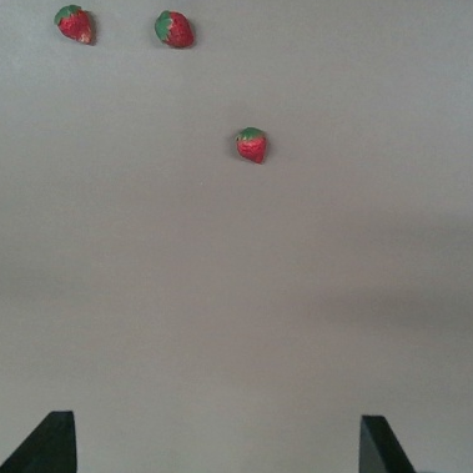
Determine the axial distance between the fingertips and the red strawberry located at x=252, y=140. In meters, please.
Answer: 0.354
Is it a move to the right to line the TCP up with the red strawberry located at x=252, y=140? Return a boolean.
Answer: True
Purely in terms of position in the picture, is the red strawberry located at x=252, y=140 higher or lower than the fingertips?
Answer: Higher
